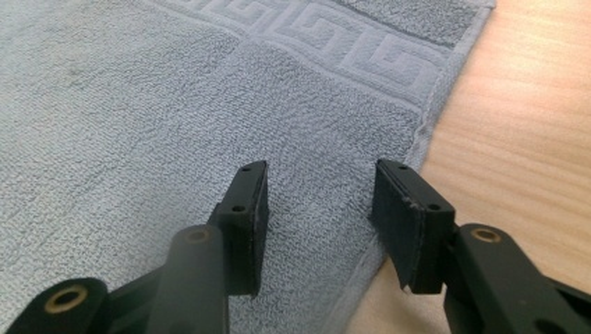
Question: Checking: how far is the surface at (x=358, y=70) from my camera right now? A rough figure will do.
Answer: About 15 centimeters.

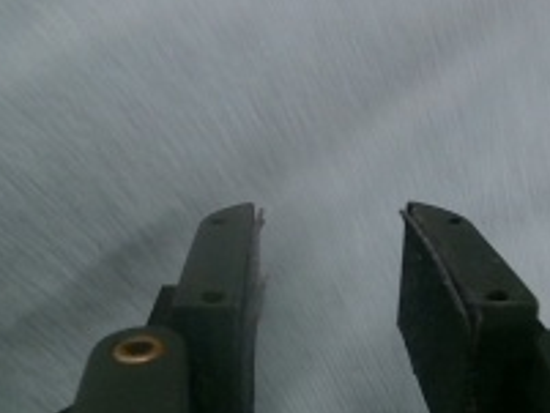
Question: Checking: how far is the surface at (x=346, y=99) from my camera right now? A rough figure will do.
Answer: About 17 centimeters.

